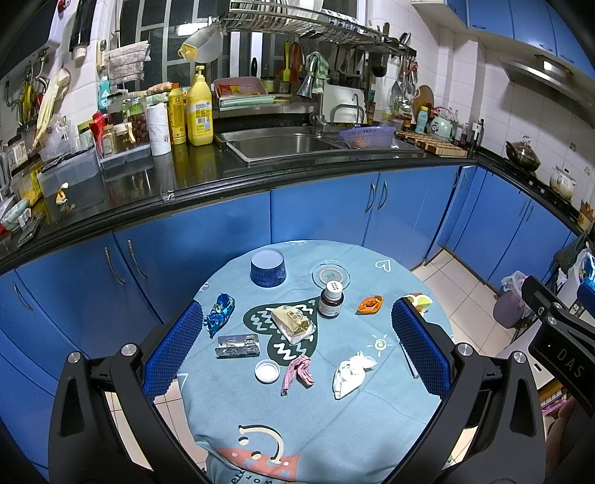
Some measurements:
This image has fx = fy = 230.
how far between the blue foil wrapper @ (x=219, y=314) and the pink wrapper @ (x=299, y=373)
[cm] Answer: Around 18.0 cm.
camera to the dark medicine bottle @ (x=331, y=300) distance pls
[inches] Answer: 15.7 in, roughly.
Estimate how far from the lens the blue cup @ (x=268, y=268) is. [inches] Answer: It's roughly 17.9 in from the lens.
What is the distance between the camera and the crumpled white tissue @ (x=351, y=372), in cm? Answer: Roughly 31.2 cm.
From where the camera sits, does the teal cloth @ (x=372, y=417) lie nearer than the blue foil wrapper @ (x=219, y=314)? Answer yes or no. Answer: yes
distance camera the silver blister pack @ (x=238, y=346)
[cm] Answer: That's 35.0 cm.
